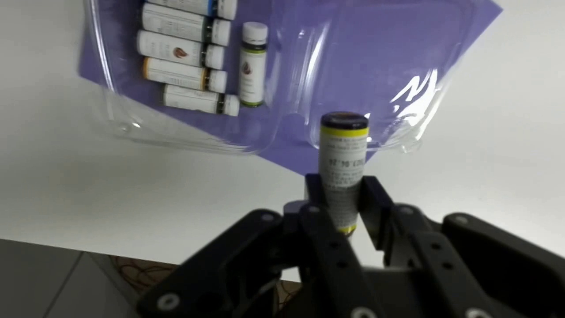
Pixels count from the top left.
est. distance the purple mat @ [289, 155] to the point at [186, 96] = 13.6 centimeters
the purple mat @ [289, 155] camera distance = 39.1 centimeters
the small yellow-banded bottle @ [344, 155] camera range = 15.4 centimeters
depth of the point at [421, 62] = 31.8 centimeters
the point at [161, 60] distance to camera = 29.8 centimeters
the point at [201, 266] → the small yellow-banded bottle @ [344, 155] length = 8.7 centimeters
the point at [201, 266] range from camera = 9.3 centimeters
